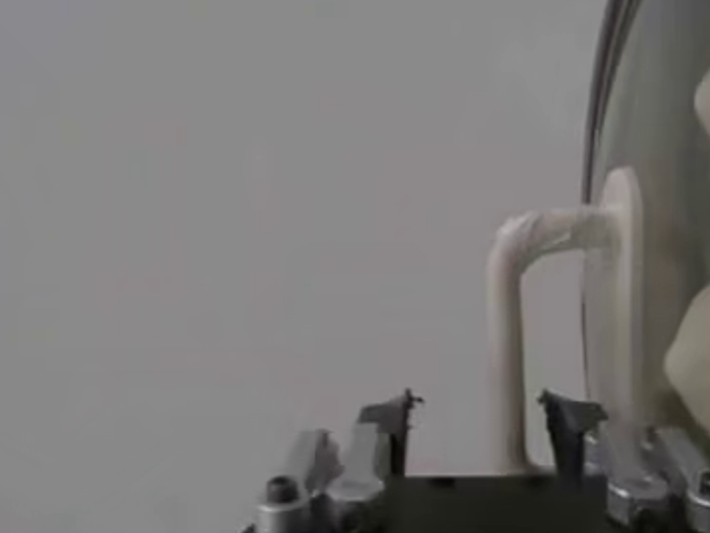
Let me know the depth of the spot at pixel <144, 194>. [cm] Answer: approximately 51.9 centimeters
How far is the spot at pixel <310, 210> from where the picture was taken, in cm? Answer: approximately 52.0 centimeters
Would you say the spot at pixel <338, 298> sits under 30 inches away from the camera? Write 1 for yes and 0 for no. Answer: 1
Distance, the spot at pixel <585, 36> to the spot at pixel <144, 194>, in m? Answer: approximately 0.366 meters
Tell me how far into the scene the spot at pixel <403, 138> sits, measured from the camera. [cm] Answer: approximately 51.9 centimeters
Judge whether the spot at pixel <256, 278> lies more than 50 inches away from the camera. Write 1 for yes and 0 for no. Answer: 0
